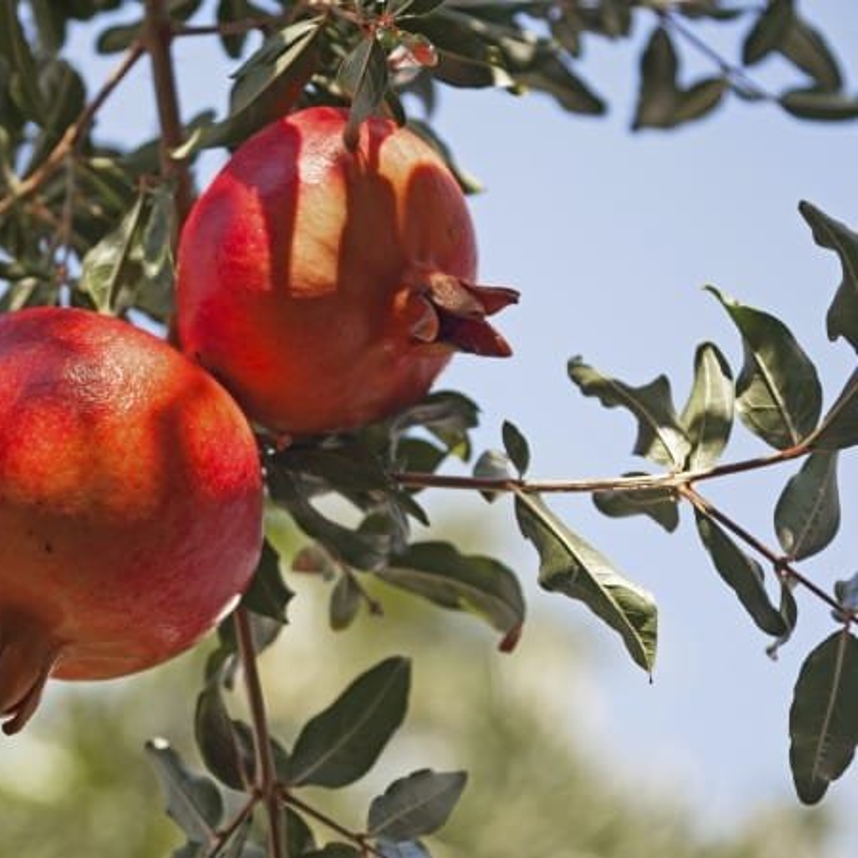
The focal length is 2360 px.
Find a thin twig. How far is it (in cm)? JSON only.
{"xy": [595, 482], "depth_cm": 56.1}
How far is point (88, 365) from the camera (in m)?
0.52
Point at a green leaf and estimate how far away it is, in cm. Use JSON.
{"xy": [589, 579], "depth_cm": 54.6}
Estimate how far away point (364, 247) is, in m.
0.54
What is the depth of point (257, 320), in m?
0.54
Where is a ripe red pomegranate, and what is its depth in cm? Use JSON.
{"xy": [73, 503], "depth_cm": 50.3}
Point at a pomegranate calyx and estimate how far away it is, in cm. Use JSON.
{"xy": [463, 316], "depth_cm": 53.8}
